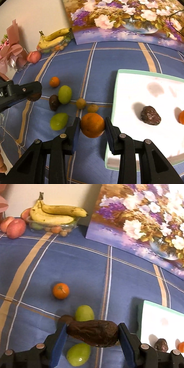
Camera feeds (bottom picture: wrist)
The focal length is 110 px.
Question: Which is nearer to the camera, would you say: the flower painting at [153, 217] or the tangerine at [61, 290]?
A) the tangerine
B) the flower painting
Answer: A

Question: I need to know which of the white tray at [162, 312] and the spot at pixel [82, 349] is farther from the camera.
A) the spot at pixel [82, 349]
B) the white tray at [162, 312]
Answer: B

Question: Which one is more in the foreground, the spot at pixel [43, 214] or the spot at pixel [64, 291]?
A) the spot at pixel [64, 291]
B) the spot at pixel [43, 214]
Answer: A

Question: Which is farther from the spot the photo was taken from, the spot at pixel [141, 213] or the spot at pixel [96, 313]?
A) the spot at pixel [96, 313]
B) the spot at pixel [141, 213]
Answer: B

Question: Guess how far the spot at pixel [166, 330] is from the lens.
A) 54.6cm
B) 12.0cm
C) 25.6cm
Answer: C

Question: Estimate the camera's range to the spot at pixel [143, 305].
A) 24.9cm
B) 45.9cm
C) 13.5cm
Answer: A

